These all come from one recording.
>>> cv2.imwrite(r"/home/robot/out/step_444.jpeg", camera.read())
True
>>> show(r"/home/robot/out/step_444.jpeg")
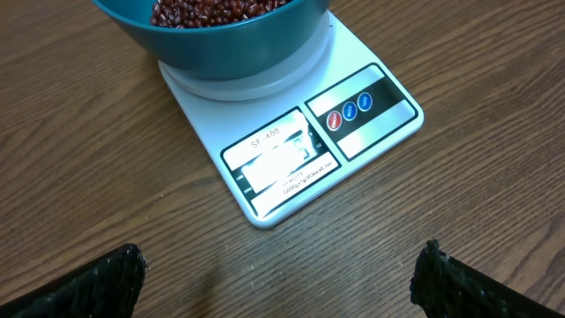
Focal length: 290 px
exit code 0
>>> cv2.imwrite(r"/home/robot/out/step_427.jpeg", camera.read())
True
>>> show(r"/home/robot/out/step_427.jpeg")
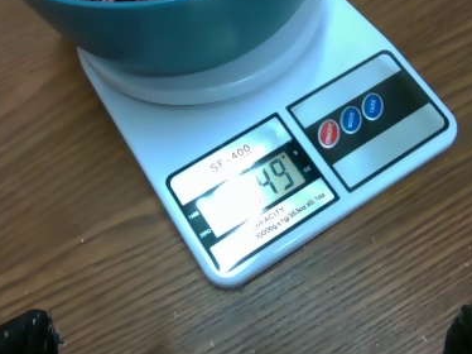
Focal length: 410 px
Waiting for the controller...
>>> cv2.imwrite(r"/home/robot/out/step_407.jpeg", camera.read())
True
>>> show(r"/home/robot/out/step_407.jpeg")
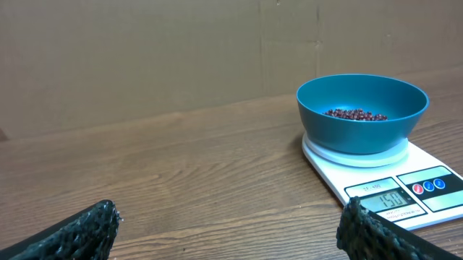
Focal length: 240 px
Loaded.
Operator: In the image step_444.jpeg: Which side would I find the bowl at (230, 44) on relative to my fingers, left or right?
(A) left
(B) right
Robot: (A)
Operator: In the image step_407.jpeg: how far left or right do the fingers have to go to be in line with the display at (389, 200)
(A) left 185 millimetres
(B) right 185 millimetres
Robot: (B)
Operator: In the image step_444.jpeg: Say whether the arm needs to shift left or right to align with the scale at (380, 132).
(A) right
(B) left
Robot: (A)
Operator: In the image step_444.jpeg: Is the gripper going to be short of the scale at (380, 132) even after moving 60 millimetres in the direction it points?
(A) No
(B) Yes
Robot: (B)
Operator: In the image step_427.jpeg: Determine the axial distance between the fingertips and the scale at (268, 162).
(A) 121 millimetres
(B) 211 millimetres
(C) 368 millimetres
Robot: (A)
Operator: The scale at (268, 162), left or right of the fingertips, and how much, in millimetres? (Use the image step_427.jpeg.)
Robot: right 6 millimetres
